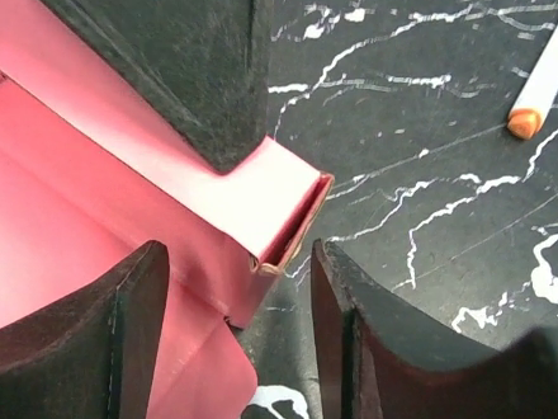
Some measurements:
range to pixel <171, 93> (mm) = 102
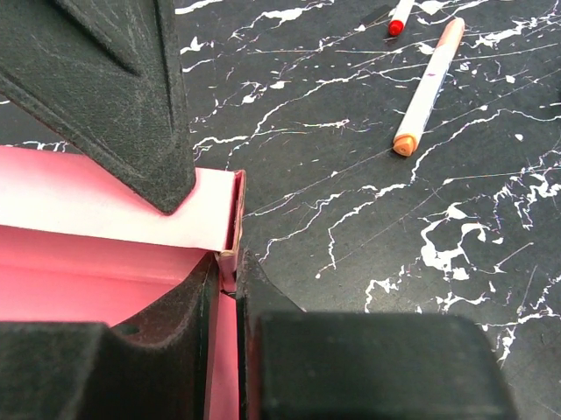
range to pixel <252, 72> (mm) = 237
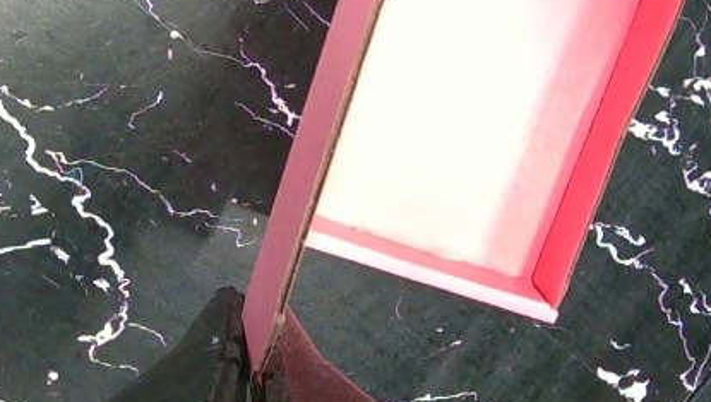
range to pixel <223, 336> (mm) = 113
